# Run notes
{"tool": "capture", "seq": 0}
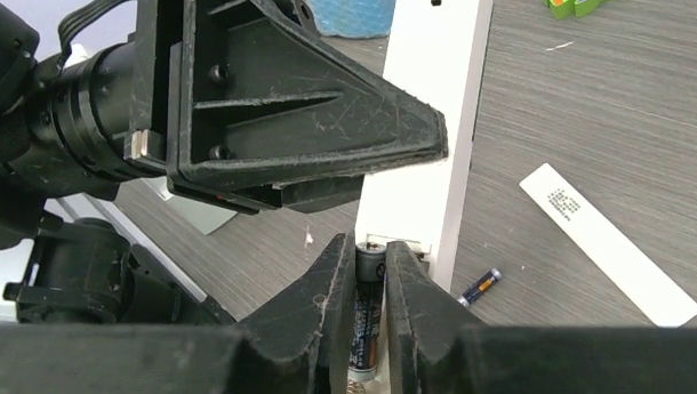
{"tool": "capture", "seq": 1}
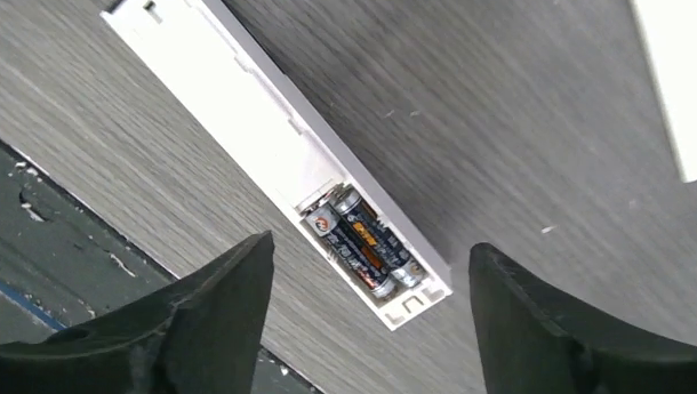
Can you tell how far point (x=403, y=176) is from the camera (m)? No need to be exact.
~0.19 m
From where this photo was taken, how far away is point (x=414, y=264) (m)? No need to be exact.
~0.18 m
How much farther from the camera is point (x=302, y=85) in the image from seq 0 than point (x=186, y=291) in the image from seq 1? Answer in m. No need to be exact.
0.07 m
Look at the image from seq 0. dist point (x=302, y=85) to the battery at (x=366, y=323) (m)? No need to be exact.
~0.08 m
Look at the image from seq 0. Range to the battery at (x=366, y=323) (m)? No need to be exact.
~0.14 m
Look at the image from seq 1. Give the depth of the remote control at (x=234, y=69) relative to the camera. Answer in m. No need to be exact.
~0.16 m
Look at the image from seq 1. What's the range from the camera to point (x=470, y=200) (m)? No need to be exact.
~0.19 m
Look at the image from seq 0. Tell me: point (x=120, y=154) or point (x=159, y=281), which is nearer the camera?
Point (x=120, y=154)
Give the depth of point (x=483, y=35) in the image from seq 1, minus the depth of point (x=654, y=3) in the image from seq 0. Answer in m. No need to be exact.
-0.25 m
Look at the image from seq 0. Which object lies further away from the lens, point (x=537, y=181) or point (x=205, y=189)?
Point (x=537, y=181)
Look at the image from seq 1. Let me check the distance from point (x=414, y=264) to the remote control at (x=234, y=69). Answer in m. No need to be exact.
~0.09 m
